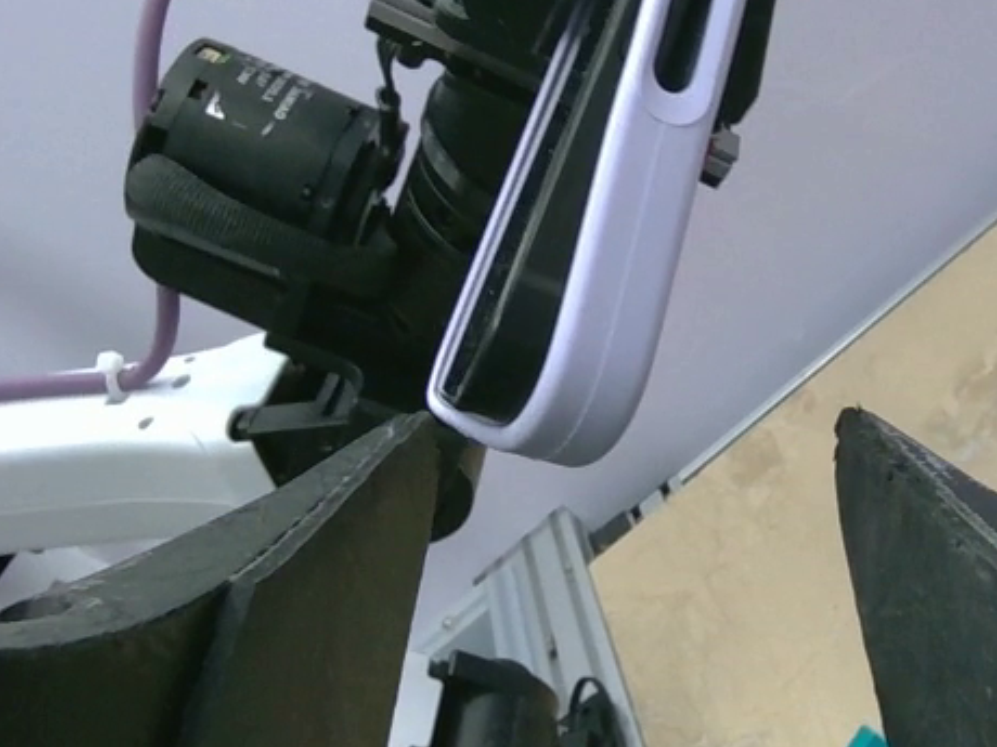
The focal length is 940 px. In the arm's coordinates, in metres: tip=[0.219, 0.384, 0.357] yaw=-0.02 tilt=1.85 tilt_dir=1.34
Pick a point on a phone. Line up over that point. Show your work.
Phone: at (540, 371)
Where the gripper would land: below the picture
Error right in the picture ≈ 0.016 m
Error up in the picture ≈ -0.032 m (as if seen from straight overhead; perspective puts the point's pixel above the landing spot)
Picture right, in the arm's axes = (cos(yaw), sin(yaw)) = (cos(-0.02), sin(-0.02)) = (1.000, -0.020)
Picture up, in the arm's axes = (-sin(yaw), cos(yaw)) = (0.020, 1.000)
Move = error right × picture right + error up × picture up = 0.016 × (1.000, -0.020) + (-0.032) × (0.020, 1.000) = (0.015, -0.032) m
New position = tip + move = (0.219, 0.384) + (0.015, -0.032) = (0.234, 0.352) m
Length of the move = √(0.015² + (-0.032)²) = 0.035 m
Lined up before the move (within 0.02 m)? 0.035 ≥ 0.02, so no
